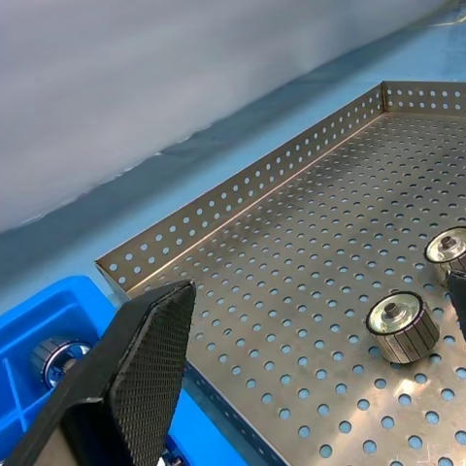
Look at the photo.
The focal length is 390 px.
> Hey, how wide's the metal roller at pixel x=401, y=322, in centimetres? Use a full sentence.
From the image, the width of the metal roller at pixel x=401, y=322 is estimated at 3.4 cm.
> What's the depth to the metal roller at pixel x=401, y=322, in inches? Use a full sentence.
Measured from the camera, the metal roller at pixel x=401, y=322 is 8.8 in away.
